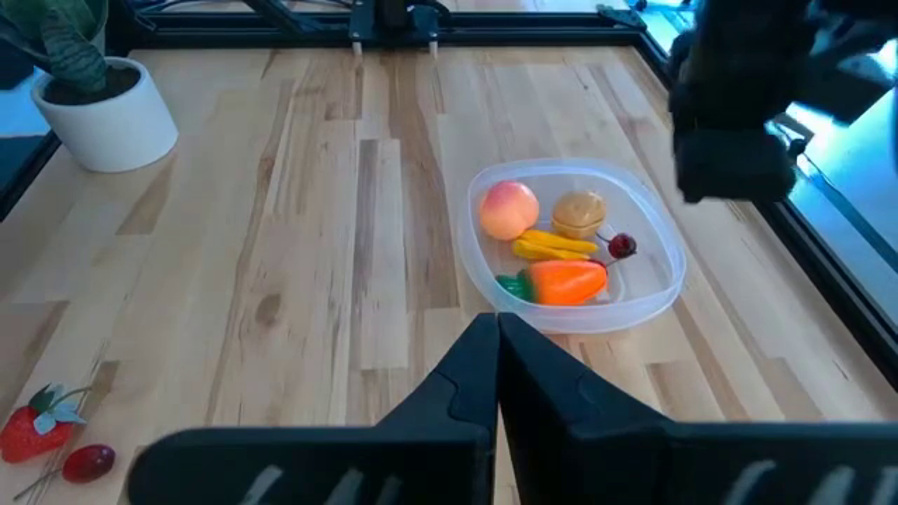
[request] You're trying to reach the orange carrot. Move left or right? Return JSON.
[reply] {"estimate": "right"}
[request] How far laterally do the gripper fingers have to travel to be aligned with the yellow stick (centimeters)? Return JSON. Count right as positive.
[reply] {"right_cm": 7.6}
[request] I want to know how far the orange carrot is from the camera. Give it in centimeters. Return JSON.
[reply] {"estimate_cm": 36.3}
[request] Is the tan potato at a distance of less than 13 centimetres from the tips of the gripper fingers? Return JSON.
[reply] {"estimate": false}
